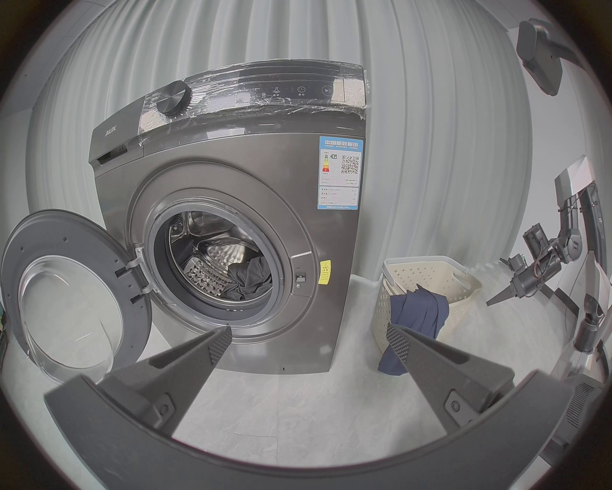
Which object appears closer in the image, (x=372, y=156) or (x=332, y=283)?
(x=332, y=283)

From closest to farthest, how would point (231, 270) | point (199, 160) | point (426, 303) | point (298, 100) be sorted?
point (298, 100)
point (199, 160)
point (426, 303)
point (231, 270)

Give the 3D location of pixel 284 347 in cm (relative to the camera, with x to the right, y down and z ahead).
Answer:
(-5.8, 28.8, 41.6)

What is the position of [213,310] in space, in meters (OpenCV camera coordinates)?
(-0.257, 0.183, 0.404)

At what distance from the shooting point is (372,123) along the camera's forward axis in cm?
68.8

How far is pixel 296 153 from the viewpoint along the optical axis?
0.220 meters

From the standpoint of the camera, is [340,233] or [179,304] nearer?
[340,233]

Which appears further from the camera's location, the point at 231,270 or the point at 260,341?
the point at 231,270

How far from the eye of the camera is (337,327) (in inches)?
15.22

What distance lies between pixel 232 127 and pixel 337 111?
150mm

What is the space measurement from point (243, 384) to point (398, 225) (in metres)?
1.084

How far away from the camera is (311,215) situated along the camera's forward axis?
26.2cm

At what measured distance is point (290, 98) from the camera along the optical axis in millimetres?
178

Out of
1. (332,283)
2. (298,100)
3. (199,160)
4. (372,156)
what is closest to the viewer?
(298,100)

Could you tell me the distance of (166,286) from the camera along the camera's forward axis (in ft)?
1.072

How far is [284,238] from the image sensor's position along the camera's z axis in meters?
0.287

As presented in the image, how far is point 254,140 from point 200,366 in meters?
0.257

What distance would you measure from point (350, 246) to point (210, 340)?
257 millimetres

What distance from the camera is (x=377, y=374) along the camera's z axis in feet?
1.645

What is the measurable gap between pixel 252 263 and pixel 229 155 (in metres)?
0.408

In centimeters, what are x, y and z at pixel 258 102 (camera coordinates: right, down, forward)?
(-6.5, -19.3, 17.8)

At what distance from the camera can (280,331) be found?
0.387 m

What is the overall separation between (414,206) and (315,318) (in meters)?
0.836
